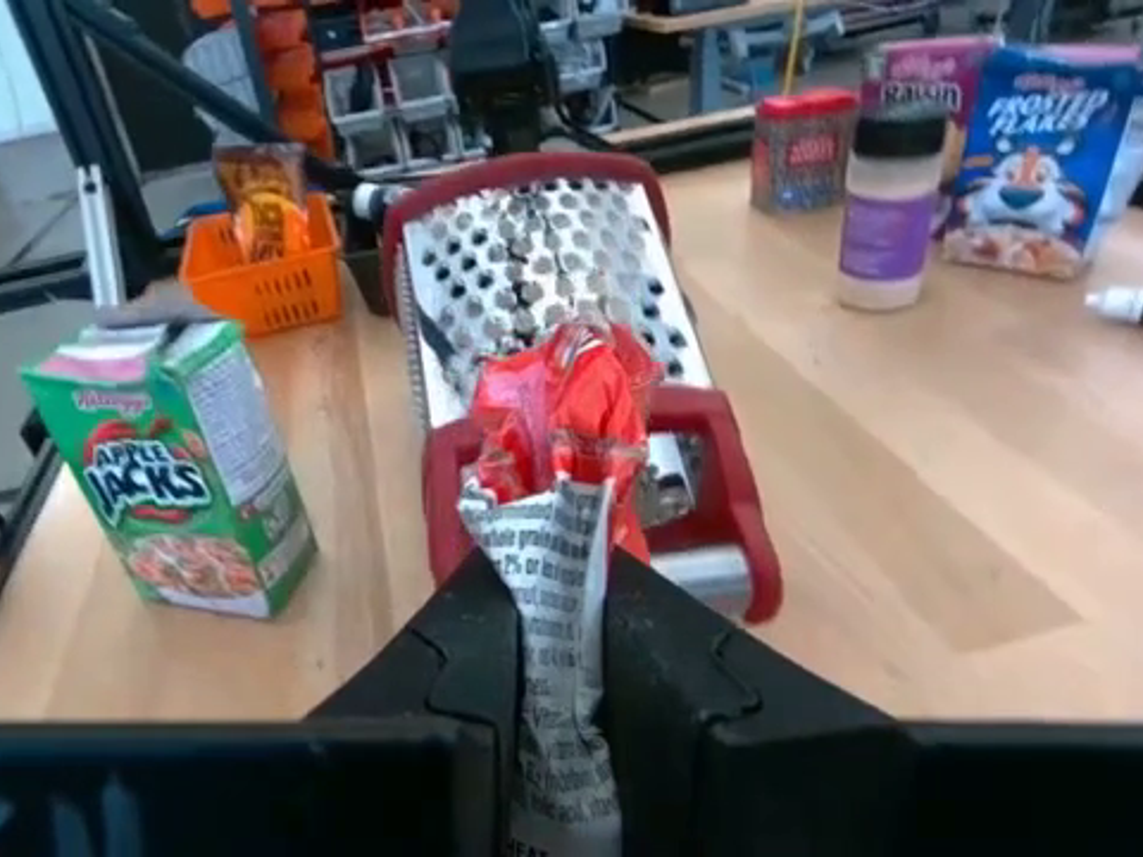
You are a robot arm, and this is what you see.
Q1. Tell me if the green cereal box is wider than 5 in. Answer yes or no.
A1. no

Q2. length the green cereal box please
Measure in inches.
A2. Estimated 4.9 in.

Q3. How much does the jar at <901, 132> measure along its longest side, in inches?
A3. I'd guess 4.6 in.

